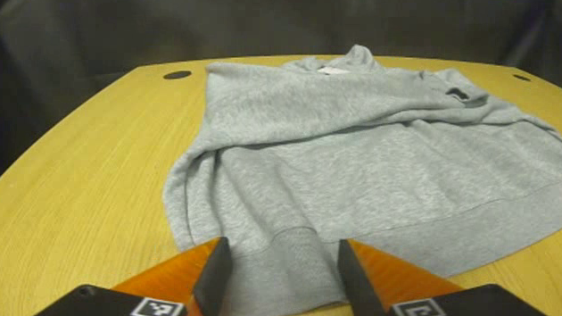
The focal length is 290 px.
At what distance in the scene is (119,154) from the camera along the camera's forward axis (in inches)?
9.71

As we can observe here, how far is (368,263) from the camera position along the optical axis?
107 mm

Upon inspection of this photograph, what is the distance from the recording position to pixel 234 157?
8.07 inches

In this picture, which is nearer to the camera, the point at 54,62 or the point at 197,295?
the point at 197,295

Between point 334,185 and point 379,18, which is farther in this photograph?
point 379,18

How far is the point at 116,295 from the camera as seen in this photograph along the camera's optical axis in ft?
0.232

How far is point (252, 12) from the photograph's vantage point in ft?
1.908

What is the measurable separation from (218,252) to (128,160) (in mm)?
167

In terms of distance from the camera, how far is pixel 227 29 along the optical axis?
597mm

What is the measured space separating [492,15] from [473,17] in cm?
6.7

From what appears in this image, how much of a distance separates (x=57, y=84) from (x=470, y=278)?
85.7 cm

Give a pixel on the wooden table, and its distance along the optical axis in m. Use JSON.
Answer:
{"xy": [73, 192], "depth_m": 0.196}

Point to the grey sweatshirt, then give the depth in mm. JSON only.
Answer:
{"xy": [360, 175], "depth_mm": 195}

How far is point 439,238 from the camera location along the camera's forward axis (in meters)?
0.142

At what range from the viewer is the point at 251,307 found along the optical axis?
120 millimetres

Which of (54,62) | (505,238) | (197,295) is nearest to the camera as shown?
(197,295)

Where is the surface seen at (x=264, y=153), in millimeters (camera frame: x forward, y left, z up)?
(220, 13, 3)

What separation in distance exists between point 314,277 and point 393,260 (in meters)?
0.039

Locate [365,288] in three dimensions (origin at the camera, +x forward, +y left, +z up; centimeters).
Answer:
(9.5, -3.2, -5.7)
